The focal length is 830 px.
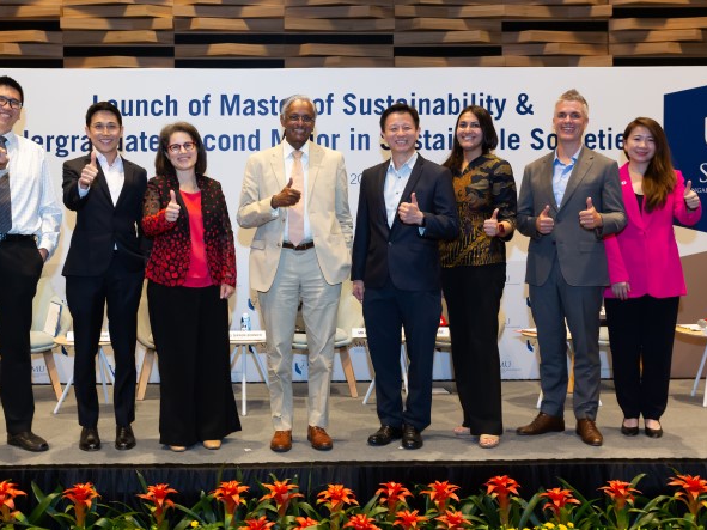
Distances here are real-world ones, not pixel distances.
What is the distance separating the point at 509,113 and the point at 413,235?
2766mm

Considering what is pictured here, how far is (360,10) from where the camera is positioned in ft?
22.3

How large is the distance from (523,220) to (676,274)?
84 cm

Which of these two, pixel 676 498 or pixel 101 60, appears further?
pixel 101 60

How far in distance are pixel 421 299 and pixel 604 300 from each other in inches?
44.2

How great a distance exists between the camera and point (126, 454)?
4.03 meters

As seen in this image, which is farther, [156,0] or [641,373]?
[156,0]

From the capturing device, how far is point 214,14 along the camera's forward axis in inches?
265

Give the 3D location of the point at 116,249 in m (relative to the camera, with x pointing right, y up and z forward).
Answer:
(-1.18, 0.08, 4.07)

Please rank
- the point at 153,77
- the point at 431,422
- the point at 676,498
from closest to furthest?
the point at 676,498
the point at 431,422
the point at 153,77

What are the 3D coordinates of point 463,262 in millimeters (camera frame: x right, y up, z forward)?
(564, 12, 4296)

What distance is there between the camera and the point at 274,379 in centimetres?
423

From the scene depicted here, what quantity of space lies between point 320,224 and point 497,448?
1.44 metres

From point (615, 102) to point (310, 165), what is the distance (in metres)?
3.45

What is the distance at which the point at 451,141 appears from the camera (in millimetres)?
6532

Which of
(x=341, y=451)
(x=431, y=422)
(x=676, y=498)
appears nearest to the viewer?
(x=676, y=498)

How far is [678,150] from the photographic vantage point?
22.1 feet

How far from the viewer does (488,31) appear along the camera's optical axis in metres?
6.96

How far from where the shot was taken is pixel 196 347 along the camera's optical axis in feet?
13.7

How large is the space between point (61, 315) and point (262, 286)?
2.45 meters

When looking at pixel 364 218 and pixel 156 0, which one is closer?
pixel 364 218

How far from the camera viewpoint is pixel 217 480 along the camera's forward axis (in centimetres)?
361

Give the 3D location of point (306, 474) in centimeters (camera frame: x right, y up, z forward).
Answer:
(-21, -94, 371)
